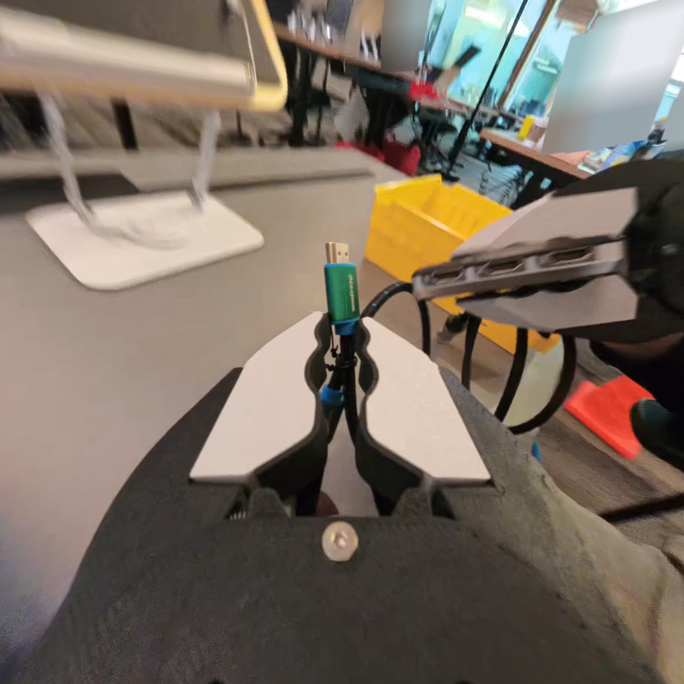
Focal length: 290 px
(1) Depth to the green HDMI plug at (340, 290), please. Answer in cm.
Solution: Depth: 12.8 cm.
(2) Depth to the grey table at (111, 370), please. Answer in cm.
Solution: Depth: 23.8 cm.
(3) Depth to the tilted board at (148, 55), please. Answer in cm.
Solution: Depth: 23.4 cm.
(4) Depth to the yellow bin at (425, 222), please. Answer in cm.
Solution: Depth: 36.1 cm.
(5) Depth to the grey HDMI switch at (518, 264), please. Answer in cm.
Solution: Depth: 13.9 cm.
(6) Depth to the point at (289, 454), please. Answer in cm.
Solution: Depth: 6.7 cm.
